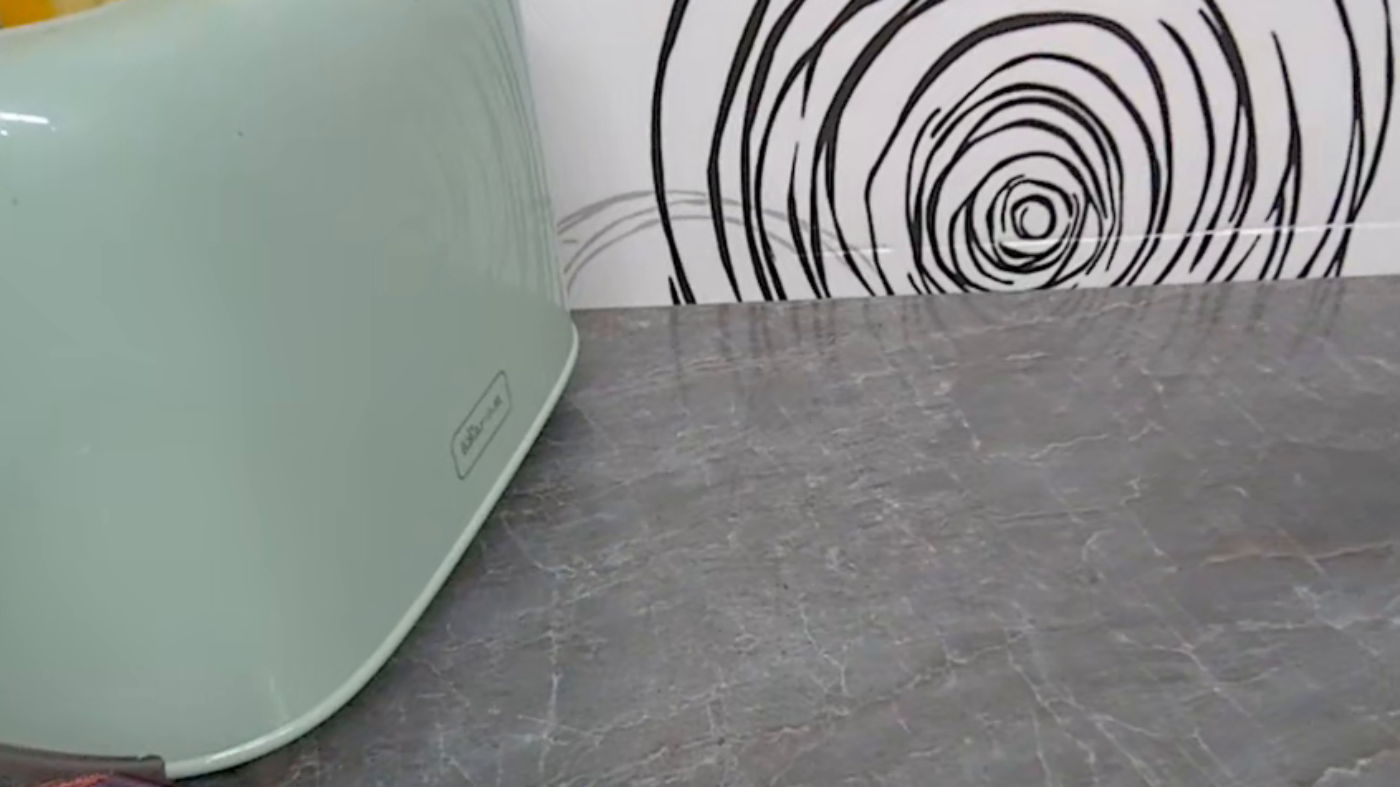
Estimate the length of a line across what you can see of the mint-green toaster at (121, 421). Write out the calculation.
Real span ≈ 15.0 cm
Opposite edges: (29, 27), (204, 771)
Apparent span = √((204 - 29)² + (771 - 27)²) = 764 px
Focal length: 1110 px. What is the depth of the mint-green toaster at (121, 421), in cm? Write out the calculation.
Depth = focal length × real span / apparent span = 1110 × 15.0 / 764 = 21.8 cm
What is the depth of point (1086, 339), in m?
0.434
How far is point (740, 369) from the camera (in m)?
0.426
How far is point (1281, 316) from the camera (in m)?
0.444
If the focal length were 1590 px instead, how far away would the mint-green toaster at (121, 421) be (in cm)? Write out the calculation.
Depth = focal length × real span / apparent span = 1590 × 15.0 / 764 = 31.2 cm
